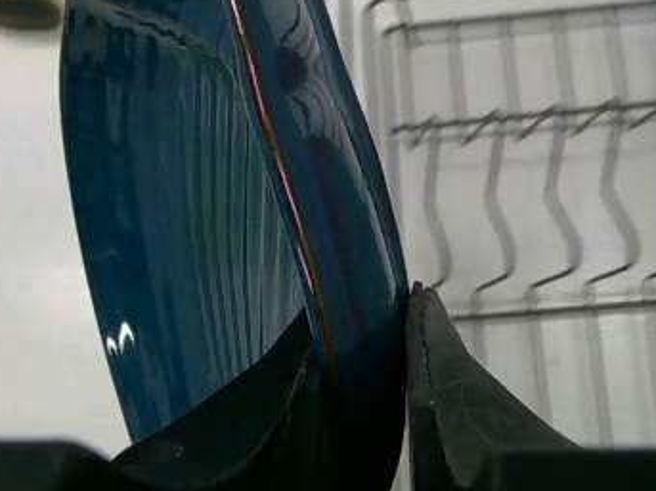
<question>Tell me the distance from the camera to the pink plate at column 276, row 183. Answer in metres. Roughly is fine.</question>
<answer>This photo doesn't show any pink plate.</answer>
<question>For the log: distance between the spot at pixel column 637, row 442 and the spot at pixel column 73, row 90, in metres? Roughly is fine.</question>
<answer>0.33 m</answer>
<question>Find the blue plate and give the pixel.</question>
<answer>column 180, row 127</answer>
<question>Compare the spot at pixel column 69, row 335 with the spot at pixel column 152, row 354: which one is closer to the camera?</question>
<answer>the spot at pixel column 152, row 354</answer>
